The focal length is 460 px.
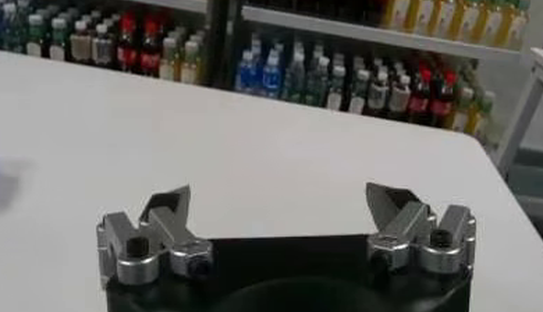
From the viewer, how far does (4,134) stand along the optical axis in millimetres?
509

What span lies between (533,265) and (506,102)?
127.4 centimetres

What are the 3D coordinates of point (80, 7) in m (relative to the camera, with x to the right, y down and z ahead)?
(-0.676, -0.525, 1.626)

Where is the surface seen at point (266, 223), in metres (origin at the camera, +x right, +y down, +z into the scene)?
(-0.004, 0.064, 0.451)

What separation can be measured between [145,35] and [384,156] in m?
1.108

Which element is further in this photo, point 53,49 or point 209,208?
point 53,49

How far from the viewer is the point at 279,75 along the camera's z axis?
1.494 metres

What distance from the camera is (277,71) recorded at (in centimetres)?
149.0

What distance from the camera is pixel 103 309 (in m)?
0.346

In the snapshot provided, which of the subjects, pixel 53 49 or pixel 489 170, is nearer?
pixel 489 170

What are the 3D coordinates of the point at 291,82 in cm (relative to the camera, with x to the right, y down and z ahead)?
(6.7, -24.0, 150.0)

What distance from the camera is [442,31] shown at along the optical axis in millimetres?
1401

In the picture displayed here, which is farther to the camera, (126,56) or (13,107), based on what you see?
(126,56)

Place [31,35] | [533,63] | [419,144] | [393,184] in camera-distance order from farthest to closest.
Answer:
[31,35], [533,63], [419,144], [393,184]

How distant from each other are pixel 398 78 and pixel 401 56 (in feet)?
0.626

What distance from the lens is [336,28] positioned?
1.388m

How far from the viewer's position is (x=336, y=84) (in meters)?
1.489

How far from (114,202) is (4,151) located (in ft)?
0.464

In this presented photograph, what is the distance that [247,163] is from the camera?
0.533 m

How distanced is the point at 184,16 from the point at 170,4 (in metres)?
0.227

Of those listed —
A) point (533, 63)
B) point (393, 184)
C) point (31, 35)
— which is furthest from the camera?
point (31, 35)

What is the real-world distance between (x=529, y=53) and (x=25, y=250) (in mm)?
1448

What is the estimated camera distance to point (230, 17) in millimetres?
1343
